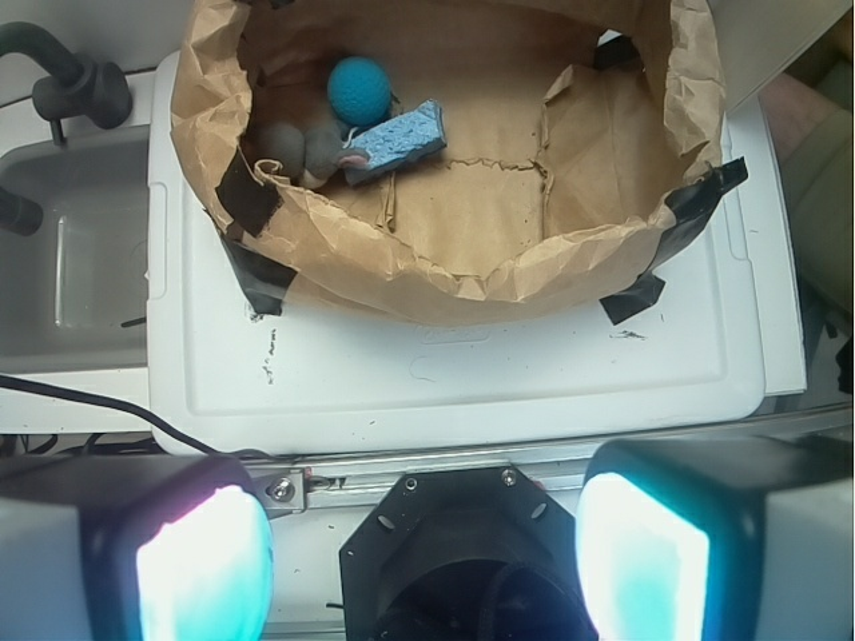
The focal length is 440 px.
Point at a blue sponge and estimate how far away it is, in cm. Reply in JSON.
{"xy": [414, 134], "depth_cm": 27.2}
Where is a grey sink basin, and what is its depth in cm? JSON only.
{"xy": [72, 277], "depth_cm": 31.4}
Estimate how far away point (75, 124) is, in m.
0.321
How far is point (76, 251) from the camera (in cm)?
31.6
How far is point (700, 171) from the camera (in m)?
0.187
